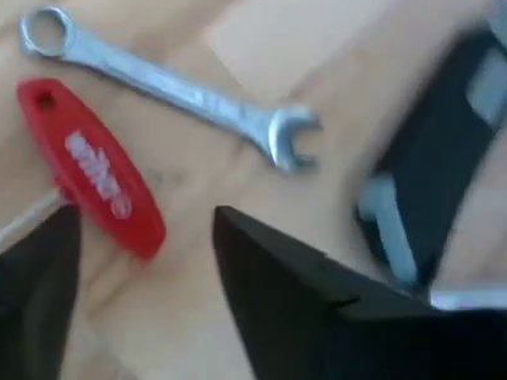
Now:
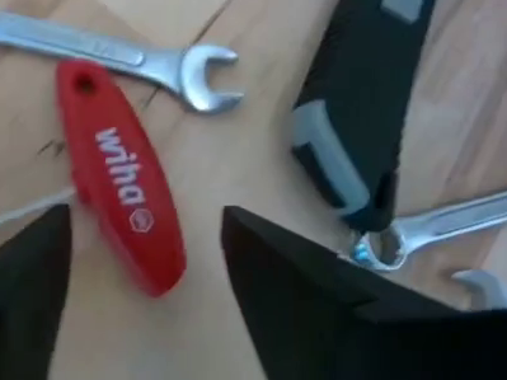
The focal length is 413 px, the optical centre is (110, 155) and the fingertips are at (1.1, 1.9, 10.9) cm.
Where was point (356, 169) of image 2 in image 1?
[406, 237]
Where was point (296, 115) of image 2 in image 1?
[367, 184]
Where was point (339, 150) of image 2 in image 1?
[396, 218]
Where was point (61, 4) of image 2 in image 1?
[181, 49]
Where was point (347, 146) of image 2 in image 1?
[403, 217]
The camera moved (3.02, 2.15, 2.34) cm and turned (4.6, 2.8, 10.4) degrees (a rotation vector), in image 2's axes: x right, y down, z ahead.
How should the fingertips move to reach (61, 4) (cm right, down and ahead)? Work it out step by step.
Match in image 1: (181, 49)
Lens distortion: small
With the camera's turn undone = (181, 49) rotated by (-4.6, -2.8, -10.4) degrees = (143, 75)
Shift in x = 143 - 61 = 82 px
Pixels from centre = 143 - 110 = 33 px
Depth = (focal length * move right - pixels from centre * move ahead) / shift = (413 * 3.02 - 33 * 2.34) / 82 = (1247.26 - 77.22) / 82 = 1170.04 / 82 = 14.3 cm
Right of the camera = (x - centre x) * depth / focal length = (61 - 110) * 14.3 / 413 = -1.7 cm
Down from the camera = (y - centre y) * depth / focal length = (4 - 155) * 14.3 / 413 = -5.2 cm
Offset = (right, down, depth) - fingertips = (-1.7, -5.2, 14.3) - (1.1, 1.9, 10.9) = (-2.8, -7.1, 3.4) cm
Is that point where the fingertips would close? no
